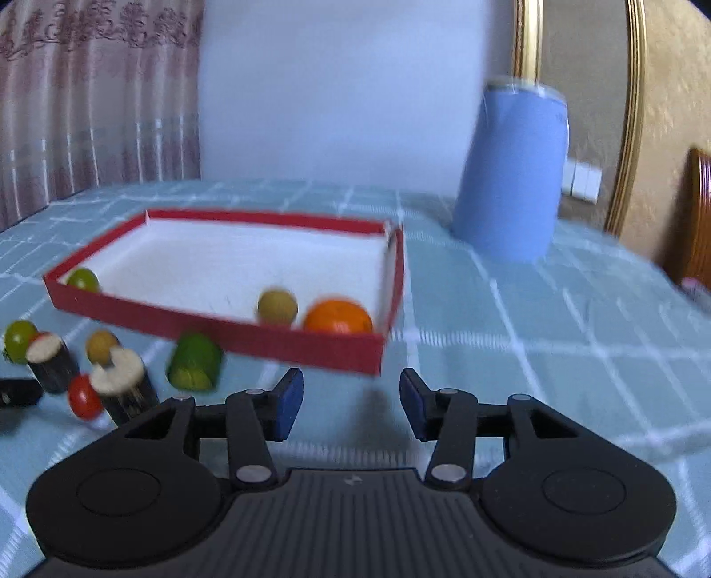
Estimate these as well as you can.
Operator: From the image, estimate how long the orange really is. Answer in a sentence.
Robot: From one end to the other, the orange is roughly 4.0 cm.
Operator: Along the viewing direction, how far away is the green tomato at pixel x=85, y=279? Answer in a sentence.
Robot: From where the picture was taken, the green tomato at pixel x=85, y=279 is about 22.5 cm away.
